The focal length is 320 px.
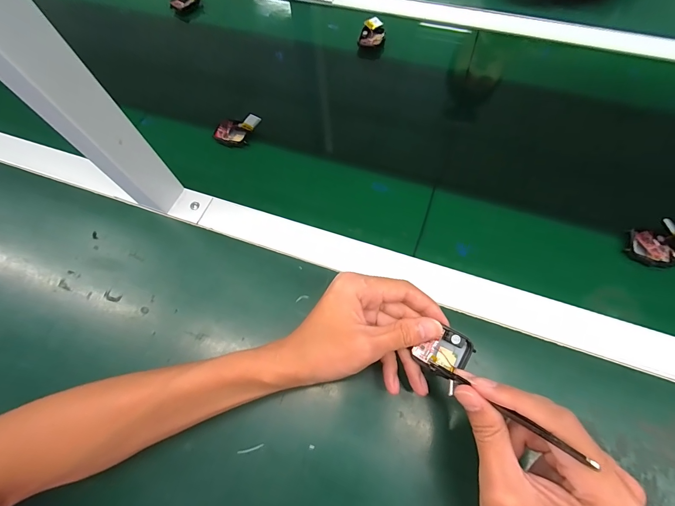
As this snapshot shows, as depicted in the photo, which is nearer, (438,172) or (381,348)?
(381,348)

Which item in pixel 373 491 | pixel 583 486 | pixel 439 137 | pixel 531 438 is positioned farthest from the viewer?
pixel 439 137

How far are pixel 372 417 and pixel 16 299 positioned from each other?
0.390 m

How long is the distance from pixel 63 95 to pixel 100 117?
0.032 meters

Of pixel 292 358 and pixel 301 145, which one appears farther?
pixel 301 145

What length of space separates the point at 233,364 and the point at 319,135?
0.719 metres

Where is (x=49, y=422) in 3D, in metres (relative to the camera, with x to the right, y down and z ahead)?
(-0.210, 0.123, 0.234)

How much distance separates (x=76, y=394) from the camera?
248mm

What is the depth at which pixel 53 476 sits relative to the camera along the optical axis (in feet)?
0.772

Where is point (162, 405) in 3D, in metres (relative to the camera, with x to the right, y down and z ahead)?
(-0.133, 0.116, 0.244)

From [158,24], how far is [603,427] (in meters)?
0.797

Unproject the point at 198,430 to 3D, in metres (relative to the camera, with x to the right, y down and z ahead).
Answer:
(-0.122, 0.155, 0.281)

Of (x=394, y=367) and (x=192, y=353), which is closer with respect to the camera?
(x=394, y=367)

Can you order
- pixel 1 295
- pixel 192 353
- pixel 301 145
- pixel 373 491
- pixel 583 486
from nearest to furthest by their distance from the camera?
pixel 583 486 → pixel 373 491 → pixel 192 353 → pixel 1 295 → pixel 301 145

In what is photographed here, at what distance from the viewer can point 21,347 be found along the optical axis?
32.1cm

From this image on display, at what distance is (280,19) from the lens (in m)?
0.564

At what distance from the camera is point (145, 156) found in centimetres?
32.4

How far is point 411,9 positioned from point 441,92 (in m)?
0.548

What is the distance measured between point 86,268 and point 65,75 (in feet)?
0.678

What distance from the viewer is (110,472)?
268 mm

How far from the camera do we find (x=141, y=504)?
265mm

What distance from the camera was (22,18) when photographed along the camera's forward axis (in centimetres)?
20.3

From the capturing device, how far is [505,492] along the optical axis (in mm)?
188
